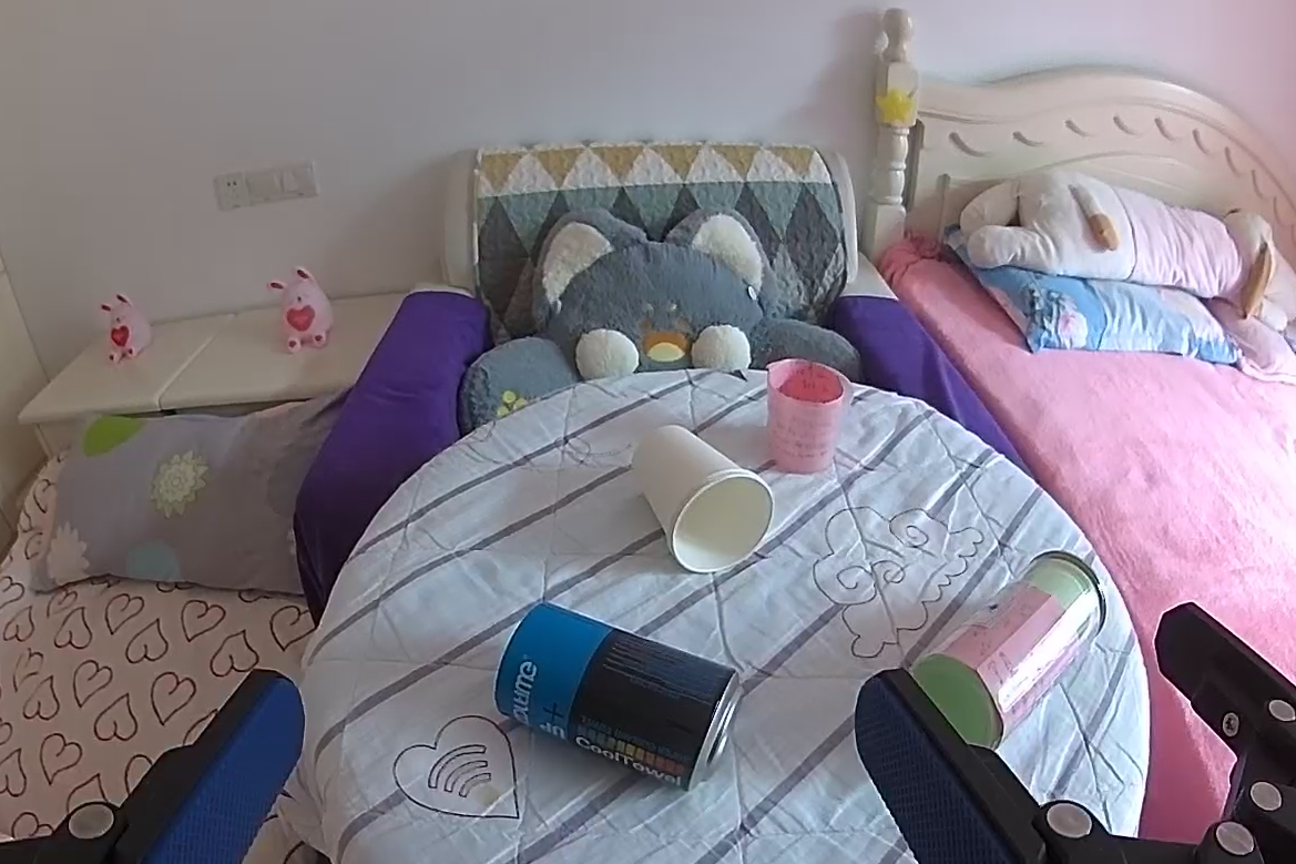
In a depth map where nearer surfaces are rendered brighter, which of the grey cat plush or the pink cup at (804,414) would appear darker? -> the grey cat plush
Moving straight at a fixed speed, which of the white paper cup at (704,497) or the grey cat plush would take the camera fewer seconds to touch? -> the white paper cup
